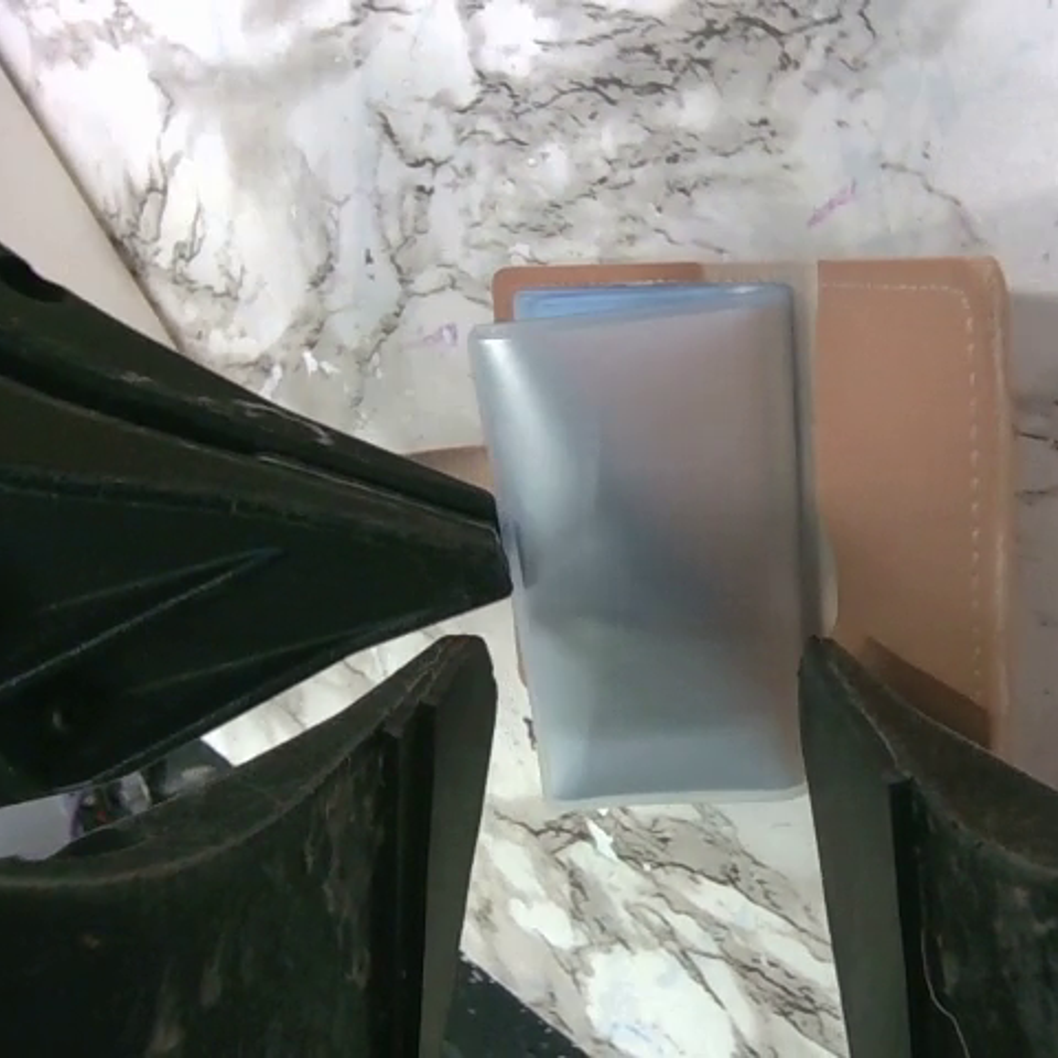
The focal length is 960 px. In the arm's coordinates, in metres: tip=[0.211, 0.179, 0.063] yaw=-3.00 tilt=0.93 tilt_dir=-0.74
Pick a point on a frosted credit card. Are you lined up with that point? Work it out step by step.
Frosted credit card: at (651, 549)
Spot straight below the gripper: (741, 618)
Offset right in the image: about -0.013 m
Offset up in the image: about 0.012 m
Image right, in the arm's axes = (cos(yaw), sin(yaw)) = (cos(-3.00), sin(-3.00)) = (-0.990, -0.141)
Image up, in the arm's axes = (-sin(yaw), cos(yaw)) = (0.141, -0.990)
Move = offset right * image right + offset up * image up = -0.013 * (-0.990, -0.141) + 0.012 * (0.141, -0.990) = (0.015, -0.010) m
Target = tip + move = (0.211, 0.179) + (0.015, -0.010) = (0.226, 0.169) m
Distance to move = sqrt(0.015^2 + (-0.010)^2) = 0.018 m
Lined up (within 0.02 m)? 0.018 < 0.02, so yes
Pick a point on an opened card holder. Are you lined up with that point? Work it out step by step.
Opened card holder: at (904, 463)
Spot straight below the gripper: (741, 618)
Offset right in the image: about 0.036 m
Offset up in the image: about 0.031 m
Image right, in the arm's axes = (cos(yaw), sin(yaw)) = (cos(-3.00), sin(-3.00)) = (-0.990, -0.141)
Image up, in the arm's axes = (-sin(yaw), cos(yaw)) = (0.141, -0.990)
Move = offset right * image right + offset up * image up = 0.036 * (-0.990, -0.141) + 0.031 * (0.141, -0.990) = (-0.031, -0.036) m
Target = tip + move = (0.211, 0.179) + (-0.031, -0.036) = (0.180, 0.143) m
Distance to move = sqrt((-0.031)^2 + (-0.036)^2) = 0.048 m
Lined up (within 0.02 m)? 0.048 >= 0.02, so no
